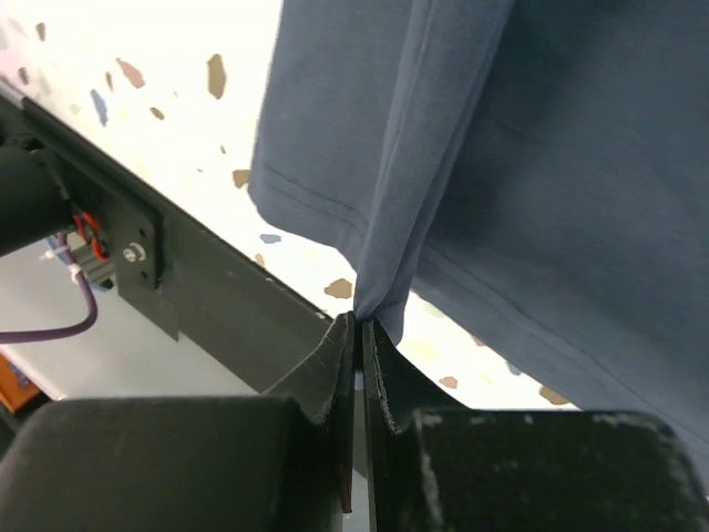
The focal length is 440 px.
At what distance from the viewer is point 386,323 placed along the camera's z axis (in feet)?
0.504

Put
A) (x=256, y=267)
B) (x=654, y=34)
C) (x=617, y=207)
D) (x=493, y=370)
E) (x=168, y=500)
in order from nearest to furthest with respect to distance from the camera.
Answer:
(x=168, y=500), (x=654, y=34), (x=617, y=207), (x=493, y=370), (x=256, y=267)

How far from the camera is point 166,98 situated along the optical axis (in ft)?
0.713

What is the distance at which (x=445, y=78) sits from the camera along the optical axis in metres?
0.135

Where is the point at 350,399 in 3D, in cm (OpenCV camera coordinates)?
(-0.2, 2.3, 7.8)

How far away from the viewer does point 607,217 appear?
14.4cm

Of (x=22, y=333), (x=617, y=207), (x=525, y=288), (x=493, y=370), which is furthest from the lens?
(x=22, y=333)

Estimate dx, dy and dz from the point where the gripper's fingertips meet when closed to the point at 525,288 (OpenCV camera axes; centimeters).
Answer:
(6.6, -1.2, 2.3)

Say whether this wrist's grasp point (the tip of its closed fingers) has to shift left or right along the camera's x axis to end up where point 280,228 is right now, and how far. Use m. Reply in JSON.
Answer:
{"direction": "left", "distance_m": 0.039}

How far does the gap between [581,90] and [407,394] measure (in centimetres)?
10.8

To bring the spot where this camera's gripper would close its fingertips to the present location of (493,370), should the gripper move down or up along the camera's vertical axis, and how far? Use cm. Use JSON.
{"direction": "down", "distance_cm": 2.7}

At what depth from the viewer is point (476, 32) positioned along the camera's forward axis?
12.8cm

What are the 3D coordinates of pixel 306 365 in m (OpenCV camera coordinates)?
(-0.013, 0.021, 0.097)

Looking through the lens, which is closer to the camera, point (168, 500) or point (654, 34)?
point (168, 500)

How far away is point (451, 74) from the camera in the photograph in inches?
5.32

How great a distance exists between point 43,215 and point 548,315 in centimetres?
30.5

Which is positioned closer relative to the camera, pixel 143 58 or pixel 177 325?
pixel 143 58

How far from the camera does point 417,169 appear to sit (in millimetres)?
145

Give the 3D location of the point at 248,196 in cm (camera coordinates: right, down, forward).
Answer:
(-5.9, -3.9, 22.3)

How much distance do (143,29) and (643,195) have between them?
221 millimetres

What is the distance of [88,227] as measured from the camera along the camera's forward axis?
303 millimetres

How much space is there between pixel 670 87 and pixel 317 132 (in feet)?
0.399

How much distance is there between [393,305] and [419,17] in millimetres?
94

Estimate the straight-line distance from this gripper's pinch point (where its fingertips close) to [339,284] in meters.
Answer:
0.075

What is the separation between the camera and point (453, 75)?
13.5 centimetres

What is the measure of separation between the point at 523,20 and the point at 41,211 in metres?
0.296
